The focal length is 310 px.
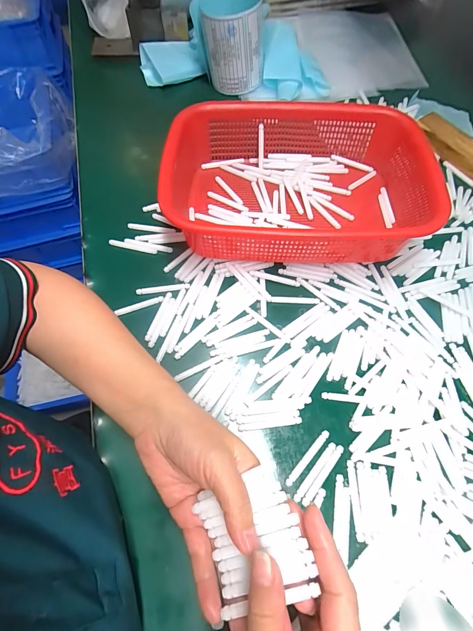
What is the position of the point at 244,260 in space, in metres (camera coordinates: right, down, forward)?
(0.010, -0.063, 0.352)

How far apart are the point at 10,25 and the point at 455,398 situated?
106.1cm

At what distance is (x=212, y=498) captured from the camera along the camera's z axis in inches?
8.39

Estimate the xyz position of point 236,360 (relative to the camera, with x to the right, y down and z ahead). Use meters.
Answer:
(0.000, 0.045, 0.318)

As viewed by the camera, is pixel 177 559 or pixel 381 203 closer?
pixel 177 559

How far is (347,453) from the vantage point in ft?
0.925

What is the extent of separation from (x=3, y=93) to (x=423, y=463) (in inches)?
41.27

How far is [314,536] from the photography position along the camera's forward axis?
0.188 meters

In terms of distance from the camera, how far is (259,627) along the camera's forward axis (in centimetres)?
16.2

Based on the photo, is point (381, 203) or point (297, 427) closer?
point (297, 427)

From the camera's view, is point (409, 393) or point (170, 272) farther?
point (170, 272)

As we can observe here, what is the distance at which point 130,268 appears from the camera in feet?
1.197

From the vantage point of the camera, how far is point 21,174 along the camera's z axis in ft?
2.050

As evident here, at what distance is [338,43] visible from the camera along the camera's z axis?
568 mm

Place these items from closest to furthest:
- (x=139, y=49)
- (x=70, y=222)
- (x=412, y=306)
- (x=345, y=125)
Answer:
(x=412, y=306) → (x=345, y=125) → (x=139, y=49) → (x=70, y=222)

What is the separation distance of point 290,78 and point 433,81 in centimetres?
39.1

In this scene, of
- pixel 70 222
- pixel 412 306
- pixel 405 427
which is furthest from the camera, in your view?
pixel 70 222

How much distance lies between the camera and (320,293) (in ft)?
1.149

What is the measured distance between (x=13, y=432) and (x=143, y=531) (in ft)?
0.448

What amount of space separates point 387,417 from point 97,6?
2.536 ft

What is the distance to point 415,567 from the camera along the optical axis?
0.245 m

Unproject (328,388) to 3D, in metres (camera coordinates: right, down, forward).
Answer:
(0.090, 0.071, 0.307)

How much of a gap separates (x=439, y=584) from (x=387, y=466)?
0.083 meters
